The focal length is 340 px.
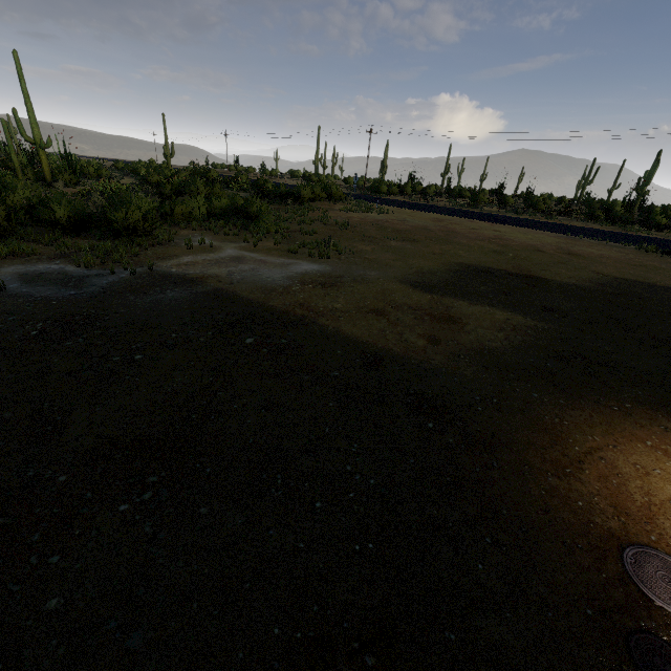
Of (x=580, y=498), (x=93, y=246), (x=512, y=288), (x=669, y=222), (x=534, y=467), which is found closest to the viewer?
(x=580, y=498)

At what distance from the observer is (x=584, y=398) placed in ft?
19.4

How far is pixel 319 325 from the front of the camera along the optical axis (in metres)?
7.91

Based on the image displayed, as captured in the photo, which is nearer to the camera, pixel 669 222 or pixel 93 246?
pixel 93 246

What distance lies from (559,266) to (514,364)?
1119 cm

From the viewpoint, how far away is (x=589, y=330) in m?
8.83

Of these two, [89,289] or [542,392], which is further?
[89,289]

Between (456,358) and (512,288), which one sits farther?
(512,288)

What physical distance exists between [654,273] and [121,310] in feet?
69.9

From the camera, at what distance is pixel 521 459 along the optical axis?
441 cm

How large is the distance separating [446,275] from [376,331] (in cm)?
621

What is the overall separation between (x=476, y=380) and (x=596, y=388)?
2.25 metres

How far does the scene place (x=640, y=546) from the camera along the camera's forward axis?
11.1 feet

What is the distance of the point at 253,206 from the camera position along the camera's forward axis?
20.2 meters

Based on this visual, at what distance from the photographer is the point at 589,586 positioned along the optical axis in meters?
2.99

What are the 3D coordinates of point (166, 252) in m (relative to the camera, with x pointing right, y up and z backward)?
(-6.80, 3.35, -13.47)

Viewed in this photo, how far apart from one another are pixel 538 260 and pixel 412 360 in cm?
1332

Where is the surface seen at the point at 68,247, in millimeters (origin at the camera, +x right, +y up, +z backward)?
(-9991, 3278, -12562)

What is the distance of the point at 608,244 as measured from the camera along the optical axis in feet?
69.9

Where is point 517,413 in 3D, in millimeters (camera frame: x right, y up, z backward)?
(2891, -1241, -5332)

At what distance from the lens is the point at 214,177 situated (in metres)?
43.3

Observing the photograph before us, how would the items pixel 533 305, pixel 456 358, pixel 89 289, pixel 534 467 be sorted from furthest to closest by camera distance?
pixel 533 305
pixel 89 289
pixel 456 358
pixel 534 467

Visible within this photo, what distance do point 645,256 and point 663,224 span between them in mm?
15296
